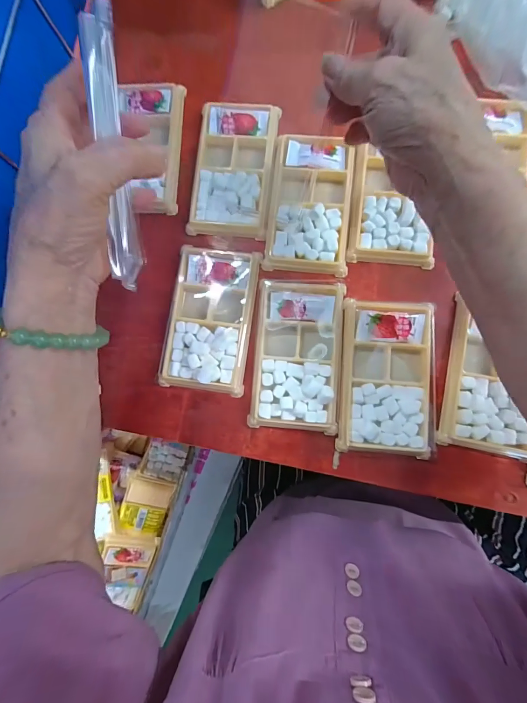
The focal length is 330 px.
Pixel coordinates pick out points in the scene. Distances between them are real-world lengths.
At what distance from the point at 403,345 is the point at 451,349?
0.142ft

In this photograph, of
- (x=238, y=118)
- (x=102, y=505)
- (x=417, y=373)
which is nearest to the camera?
(x=417, y=373)

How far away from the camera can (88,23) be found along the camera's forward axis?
0.156 metres

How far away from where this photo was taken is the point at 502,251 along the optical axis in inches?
6.99

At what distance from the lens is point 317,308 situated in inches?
11.77

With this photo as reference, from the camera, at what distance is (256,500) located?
0.470 m

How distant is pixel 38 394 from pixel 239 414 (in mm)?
159

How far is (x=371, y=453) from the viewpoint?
11.59 inches

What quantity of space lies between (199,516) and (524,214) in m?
0.699

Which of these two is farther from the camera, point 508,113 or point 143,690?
point 508,113

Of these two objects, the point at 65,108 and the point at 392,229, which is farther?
the point at 392,229

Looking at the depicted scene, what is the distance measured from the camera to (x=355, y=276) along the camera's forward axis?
0.313 meters

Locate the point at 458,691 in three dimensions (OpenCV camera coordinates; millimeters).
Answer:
(107, 187, 181)

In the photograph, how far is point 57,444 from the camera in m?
0.217

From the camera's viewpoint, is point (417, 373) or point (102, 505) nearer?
point (417, 373)

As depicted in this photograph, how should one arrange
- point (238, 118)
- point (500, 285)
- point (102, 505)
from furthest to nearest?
point (102, 505)
point (238, 118)
point (500, 285)

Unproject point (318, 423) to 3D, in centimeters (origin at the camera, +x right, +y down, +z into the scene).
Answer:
(4.9, 6.3, 29.0)

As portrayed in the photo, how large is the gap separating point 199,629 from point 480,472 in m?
0.261

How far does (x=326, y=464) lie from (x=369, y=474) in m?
0.039

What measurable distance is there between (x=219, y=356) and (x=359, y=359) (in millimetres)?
135

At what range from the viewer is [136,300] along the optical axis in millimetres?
318

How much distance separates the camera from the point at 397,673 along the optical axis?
7.96 inches

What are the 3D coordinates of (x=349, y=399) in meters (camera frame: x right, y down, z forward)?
(0.076, 0.042, 0.290)
